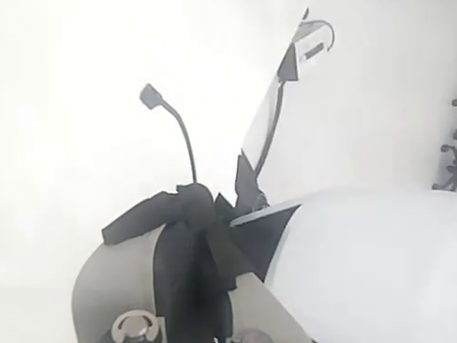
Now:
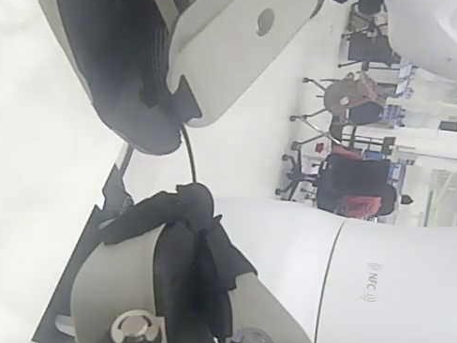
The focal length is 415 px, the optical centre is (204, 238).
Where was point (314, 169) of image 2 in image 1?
out of view
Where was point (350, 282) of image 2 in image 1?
out of view
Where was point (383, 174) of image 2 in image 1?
out of view
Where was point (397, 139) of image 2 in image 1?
out of view
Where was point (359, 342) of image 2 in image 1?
out of view
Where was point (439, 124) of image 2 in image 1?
out of view
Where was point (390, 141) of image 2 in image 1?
out of view
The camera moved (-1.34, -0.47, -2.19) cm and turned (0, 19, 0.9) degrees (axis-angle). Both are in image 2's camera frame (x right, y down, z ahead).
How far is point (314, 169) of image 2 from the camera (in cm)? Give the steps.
Match in image 1: out of view, so can't triangulate
Depth by eye ≈ 416.8 cm
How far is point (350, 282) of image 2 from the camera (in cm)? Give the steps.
Match in image 1: out of view, so can't triangulate
Depth by eye ≈ 38.0 cm
